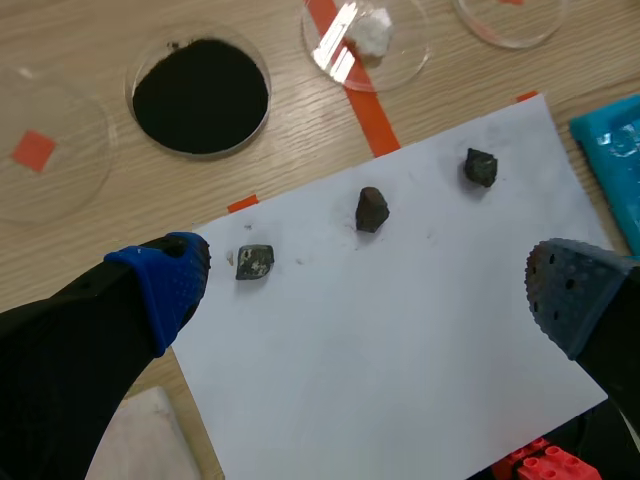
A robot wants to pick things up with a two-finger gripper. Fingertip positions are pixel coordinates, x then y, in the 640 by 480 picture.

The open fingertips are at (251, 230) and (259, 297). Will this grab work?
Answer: Yes

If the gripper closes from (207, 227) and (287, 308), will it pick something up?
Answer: Yes

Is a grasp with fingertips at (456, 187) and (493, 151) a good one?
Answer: Yes

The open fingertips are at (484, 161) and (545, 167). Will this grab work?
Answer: No

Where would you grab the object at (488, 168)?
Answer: [[456, 141], [493, 202]]

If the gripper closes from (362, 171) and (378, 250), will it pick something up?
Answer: Yes

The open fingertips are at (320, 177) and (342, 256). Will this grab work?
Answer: No

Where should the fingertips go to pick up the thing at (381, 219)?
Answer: [[339, 209], [400, 213]]

